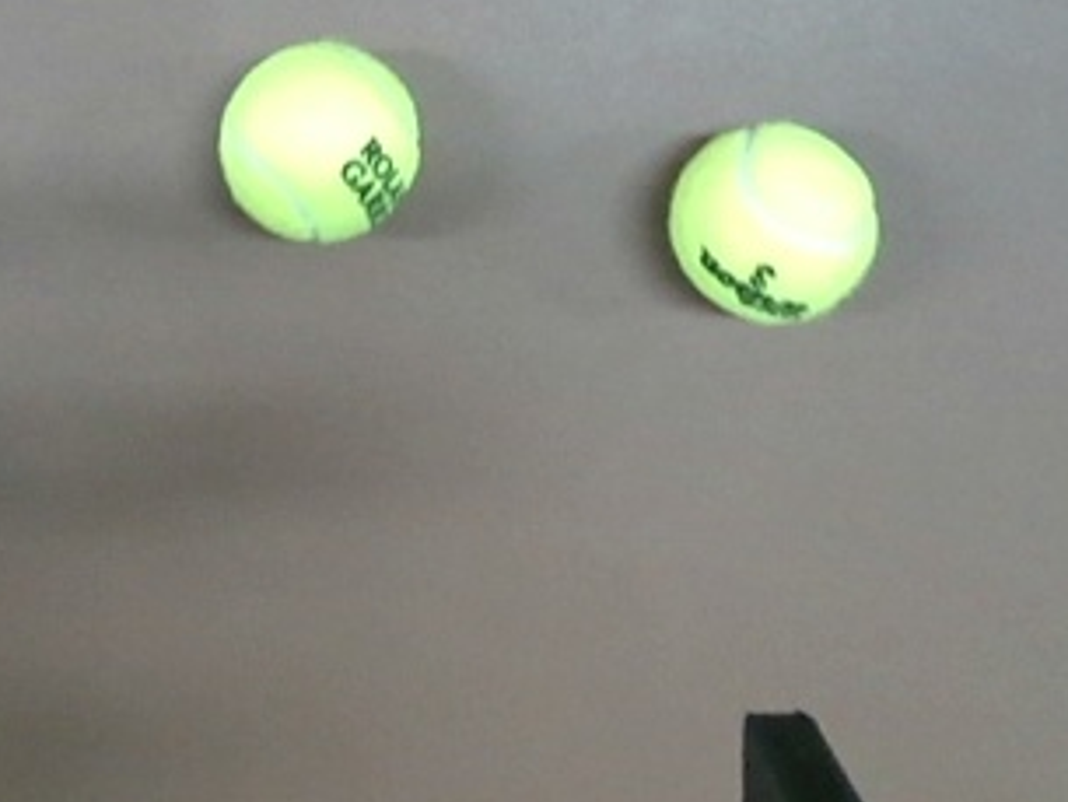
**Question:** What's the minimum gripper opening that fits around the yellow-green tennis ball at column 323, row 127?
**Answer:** Approximately 6.4 cm.

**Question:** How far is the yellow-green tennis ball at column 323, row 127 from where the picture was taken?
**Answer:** Approximately 43.5 cm.

